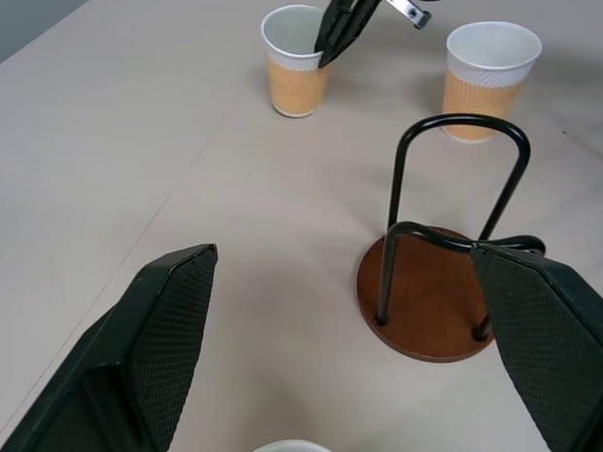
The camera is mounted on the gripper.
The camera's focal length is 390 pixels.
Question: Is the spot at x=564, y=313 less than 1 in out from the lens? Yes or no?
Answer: No.

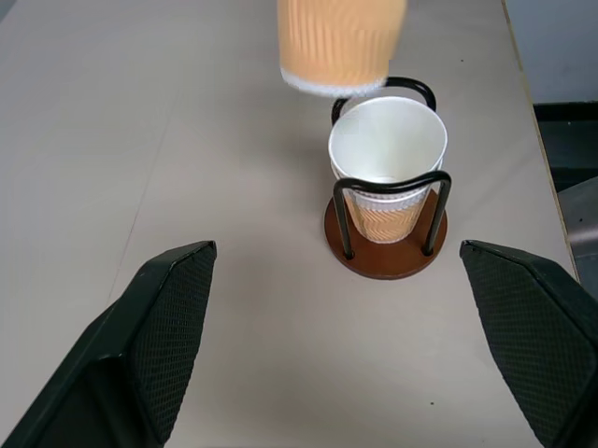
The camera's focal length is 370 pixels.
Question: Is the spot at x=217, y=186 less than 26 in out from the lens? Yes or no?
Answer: Yes.

